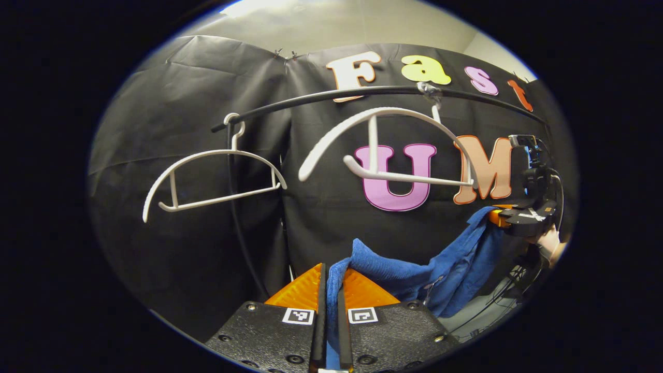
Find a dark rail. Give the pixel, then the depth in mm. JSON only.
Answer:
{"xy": [362, 92], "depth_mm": 215}

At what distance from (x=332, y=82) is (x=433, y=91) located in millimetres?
639

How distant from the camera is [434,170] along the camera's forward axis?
0.518m

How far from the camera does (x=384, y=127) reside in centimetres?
58.3

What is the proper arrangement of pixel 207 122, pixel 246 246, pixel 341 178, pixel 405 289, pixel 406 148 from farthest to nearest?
pixel 341 178 > pixel 406 148 > pixel 207 122 > pixel 246 246 > pixel 405 289

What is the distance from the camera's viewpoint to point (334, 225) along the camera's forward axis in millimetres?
670

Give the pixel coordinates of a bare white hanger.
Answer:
(388, 149)

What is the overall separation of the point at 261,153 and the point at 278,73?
56.9cm

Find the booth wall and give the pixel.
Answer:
[207,92]

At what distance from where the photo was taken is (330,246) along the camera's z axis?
68.1cm

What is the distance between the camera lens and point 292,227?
2.462 ft

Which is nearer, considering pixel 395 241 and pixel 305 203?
pixel 395 241

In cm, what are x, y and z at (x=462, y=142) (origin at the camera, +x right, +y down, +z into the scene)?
(48.0, -19.2, 43.7)

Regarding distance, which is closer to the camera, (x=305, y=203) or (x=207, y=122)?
(x=207, y=122)

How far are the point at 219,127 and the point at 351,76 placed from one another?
2.139 ft

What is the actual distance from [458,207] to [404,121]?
429mm

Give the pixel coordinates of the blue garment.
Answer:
(414, 274)

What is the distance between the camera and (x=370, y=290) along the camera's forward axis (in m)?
0.089

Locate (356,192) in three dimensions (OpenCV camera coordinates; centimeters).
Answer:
(10.0, 1.4, 62.9)

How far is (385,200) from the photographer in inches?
23.22

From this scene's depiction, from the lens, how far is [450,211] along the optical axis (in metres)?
0.500
